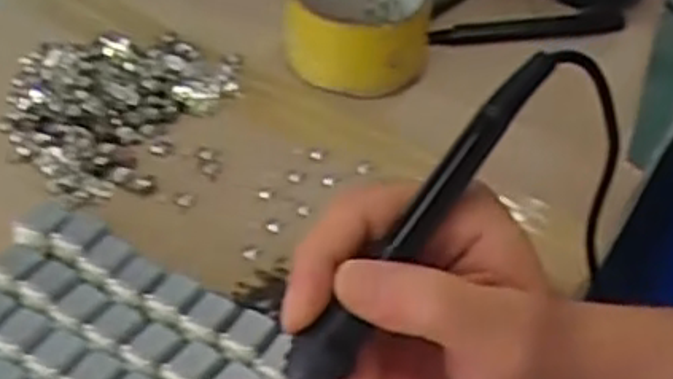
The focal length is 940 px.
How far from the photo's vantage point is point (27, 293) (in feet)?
1.329

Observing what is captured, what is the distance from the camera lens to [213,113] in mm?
530

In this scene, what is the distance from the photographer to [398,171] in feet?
1.698

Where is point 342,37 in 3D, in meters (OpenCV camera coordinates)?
(0.004, -0.087, 0.536)

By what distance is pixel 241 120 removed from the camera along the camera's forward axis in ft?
1.750

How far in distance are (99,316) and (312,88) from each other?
0.212 meters

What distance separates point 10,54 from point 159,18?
0.099 meters

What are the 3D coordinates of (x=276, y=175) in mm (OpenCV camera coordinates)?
(-32, -7, 494)

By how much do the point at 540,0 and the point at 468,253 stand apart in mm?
343

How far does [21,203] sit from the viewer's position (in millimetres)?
477

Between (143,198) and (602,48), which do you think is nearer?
(143,198)

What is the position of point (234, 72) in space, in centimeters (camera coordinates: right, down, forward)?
(-6.1, -7.0, 55.7)

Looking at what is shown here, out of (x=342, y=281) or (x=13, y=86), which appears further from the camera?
(x=13, y=86)

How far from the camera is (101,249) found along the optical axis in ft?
1.395

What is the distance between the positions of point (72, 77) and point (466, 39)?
0.247 m

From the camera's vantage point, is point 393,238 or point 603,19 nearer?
point 393,238

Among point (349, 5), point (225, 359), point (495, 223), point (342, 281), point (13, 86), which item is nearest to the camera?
point (342, 281)

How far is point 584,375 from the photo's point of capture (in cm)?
35.1

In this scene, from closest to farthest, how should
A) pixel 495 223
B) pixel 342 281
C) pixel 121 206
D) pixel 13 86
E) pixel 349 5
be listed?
pixel 342 281 < pixel 495 223 < pixel 121 206 < pixel 13 86 < pixel 349 5

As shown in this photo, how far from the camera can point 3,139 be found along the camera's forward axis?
1.659 ft

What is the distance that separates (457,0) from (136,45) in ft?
0.705

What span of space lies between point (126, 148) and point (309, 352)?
0.230 m

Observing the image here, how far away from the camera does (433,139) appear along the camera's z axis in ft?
1.742
